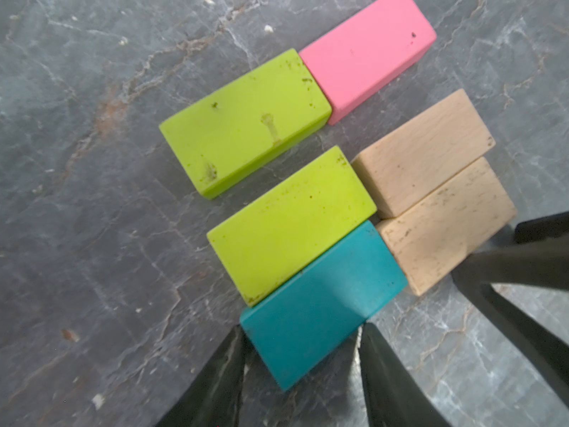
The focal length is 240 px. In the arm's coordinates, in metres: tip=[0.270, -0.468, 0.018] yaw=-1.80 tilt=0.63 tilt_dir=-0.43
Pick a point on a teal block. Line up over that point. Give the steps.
Teal block: at (323, 306)
Going straight down, the gripper lands at: (301, 342)
Error right in the picture ≈ 0.007 m
Error up in the picture ≈ 0.015 m
Picture right, in the arm's axes = (cos(yaw), sin(yaw)) = (cos(-1.80), sin(-1.80)) = (-0.227, -0.974)
Picture up, in the arm's axes = (-sin(yaw), cos(yaw)) = (0.974, -0.227)
Move = error right × picture right + error up × picture up = 0.007 × (-0.227, -0.974) + 0.015 × (0.974, -0.227) = (0.013, -0.010) m
Target = tip + move = (0.270, -0.468) + (0.013, -0.010) = (0.283, -0.478) m
Length of the move = √(0.013² + (-0.010)²) = 0.016 m
Lined up before moving (within 0.02 m)? 0.016 < 0.02, so yes
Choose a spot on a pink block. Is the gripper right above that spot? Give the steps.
Pink block: at (367, 56)
Going straight down, the gripper lands at: (301, 342)
Error right in the picture ≈ 0.026 m
Error up in the picture ≈ 0.111 m
Picture right, in the arm's axes = (cos(yaw), sin(yaw)) = (cos(-1.80), sin(-1.80)) = (-0.227, -0.974)
Picture up, in the arm's axes = (-sin(yaw), cos(yaw)) = (0.974, -0.227)
Move = error right × picture right + error up × picture up = 0.026 × (-0.227, -0.974) + 0.111 × (0.974, -0.227) = (0.102, -0.051) m
Target = tip + move = (0.270, -0.468) + (0.102, -0.051) = (0.372, -0.519) m
Length of the move = √(0.102² + (-0.051)²) = 0.114 m
Lined up (within 0.02 m)? 0.114 ≥ 0.02, so no
